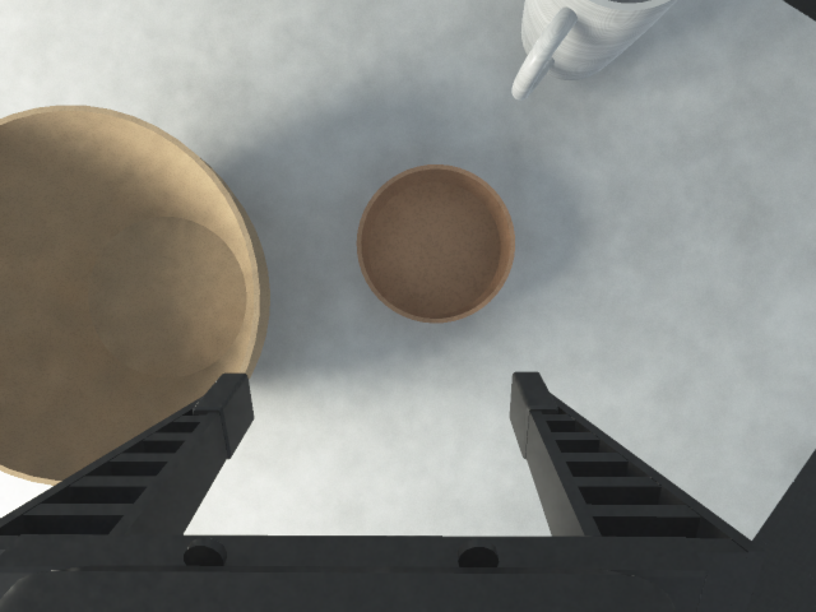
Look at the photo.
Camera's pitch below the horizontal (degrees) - 88 deg
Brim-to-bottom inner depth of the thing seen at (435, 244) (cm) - 2.4cm
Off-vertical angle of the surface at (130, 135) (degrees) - 13 deg
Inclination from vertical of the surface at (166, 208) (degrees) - 38 deg
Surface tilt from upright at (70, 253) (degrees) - 36 deg
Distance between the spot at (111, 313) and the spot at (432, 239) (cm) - 21.0cm
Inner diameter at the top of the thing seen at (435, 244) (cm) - 8.6cm
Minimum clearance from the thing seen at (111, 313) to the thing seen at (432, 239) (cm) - 5.1cm
